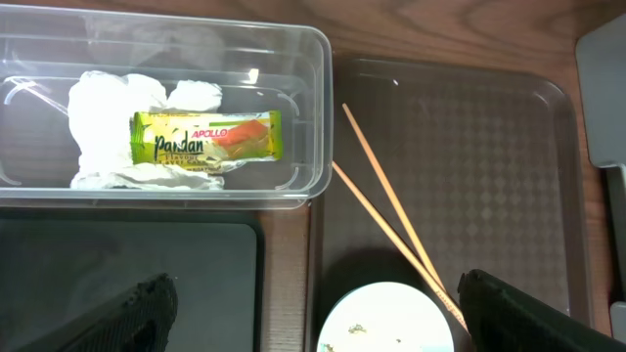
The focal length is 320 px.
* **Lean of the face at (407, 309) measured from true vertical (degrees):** 43
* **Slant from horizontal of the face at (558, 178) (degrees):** 0
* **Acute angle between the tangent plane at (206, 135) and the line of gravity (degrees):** 74
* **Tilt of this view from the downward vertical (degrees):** 12
